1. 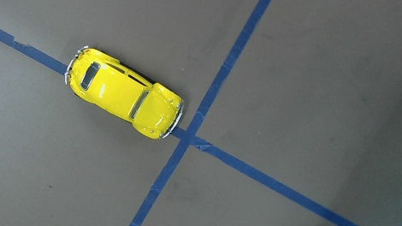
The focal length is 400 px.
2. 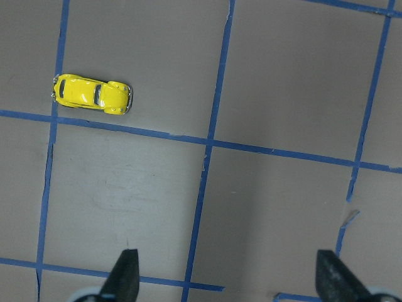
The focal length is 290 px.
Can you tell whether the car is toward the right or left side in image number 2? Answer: Left
